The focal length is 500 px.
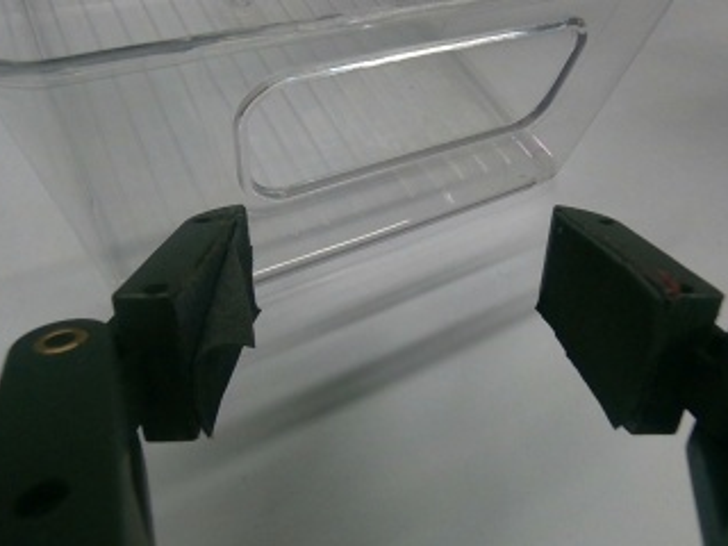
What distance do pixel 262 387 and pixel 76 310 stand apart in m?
0.055

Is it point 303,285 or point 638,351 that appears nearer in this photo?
point 638,351

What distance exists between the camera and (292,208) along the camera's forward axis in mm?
159

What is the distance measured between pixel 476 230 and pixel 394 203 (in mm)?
29

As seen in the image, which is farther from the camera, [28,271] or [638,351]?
[28,271]

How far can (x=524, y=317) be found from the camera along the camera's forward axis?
154 mm

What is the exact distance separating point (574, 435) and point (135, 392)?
0.116m

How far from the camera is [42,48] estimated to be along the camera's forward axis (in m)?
0.182

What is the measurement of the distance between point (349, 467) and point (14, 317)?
9.6 cm

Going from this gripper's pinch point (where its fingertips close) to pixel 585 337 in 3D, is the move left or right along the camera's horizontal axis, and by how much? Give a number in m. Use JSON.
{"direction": "right", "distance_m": 0.036}

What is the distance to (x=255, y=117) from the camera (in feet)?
0.582

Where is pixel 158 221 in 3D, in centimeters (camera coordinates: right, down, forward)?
(-6.2, -1.6, 15.1)

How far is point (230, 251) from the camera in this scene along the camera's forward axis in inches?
3.60

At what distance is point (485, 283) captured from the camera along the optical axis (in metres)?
0.158

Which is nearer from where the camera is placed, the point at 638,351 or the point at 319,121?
the point at 638,351

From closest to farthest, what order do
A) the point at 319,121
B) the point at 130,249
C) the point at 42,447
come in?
the point at 42,447 → the point at 130,249 → the point at 319,121

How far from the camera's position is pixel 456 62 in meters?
0.212

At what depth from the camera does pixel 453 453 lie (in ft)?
0.428

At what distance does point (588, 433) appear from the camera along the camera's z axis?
138 millimetres

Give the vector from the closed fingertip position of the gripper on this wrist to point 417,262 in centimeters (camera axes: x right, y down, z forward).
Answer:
(1.0, 0.1, 5.1)

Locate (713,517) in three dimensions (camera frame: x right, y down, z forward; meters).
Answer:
(0.049, 0.034, 0.067)

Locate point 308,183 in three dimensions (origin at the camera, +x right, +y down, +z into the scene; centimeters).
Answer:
(-1.8, -3.0, 16.6)

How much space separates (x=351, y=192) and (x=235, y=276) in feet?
0.268

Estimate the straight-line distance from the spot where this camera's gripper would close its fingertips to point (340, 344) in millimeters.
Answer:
45

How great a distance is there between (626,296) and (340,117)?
5.11 inches

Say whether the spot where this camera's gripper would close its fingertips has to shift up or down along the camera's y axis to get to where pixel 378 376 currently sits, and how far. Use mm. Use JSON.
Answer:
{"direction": "down", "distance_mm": 33}

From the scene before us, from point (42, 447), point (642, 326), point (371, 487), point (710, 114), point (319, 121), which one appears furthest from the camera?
point (710, 114)
